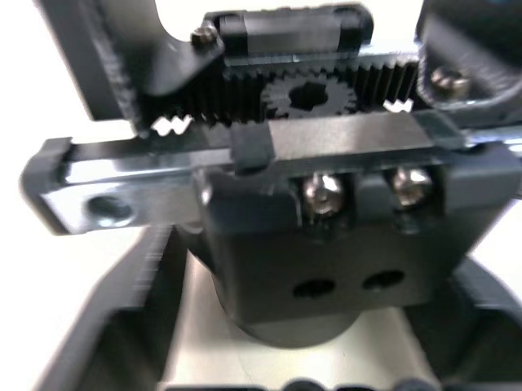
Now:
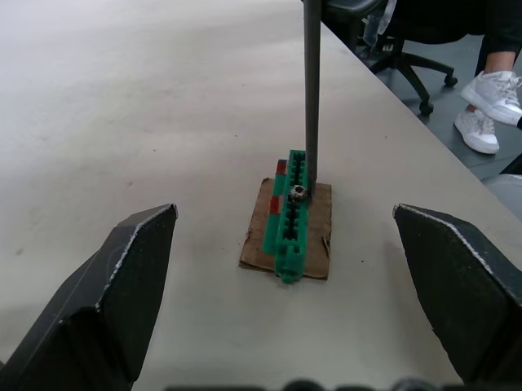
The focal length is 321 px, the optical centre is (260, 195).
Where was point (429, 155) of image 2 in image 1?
out of view
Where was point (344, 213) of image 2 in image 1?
out of view
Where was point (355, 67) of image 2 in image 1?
out of view
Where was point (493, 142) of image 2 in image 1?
out of view
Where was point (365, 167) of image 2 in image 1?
out of view
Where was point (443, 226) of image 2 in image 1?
on the gripper
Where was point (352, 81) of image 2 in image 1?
out of view
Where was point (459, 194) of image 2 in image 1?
out of view
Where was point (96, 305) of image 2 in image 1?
on the gripper
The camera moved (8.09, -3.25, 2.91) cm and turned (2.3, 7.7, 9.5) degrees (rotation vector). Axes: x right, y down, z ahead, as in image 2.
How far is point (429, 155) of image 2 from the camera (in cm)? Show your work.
Match in image 1: out of view, so can't triangulate
Depth: about 13.8 cm
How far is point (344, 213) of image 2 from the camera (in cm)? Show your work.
Match in image 1: out of view, so can't triangulate
Depth: about 11.8 cm
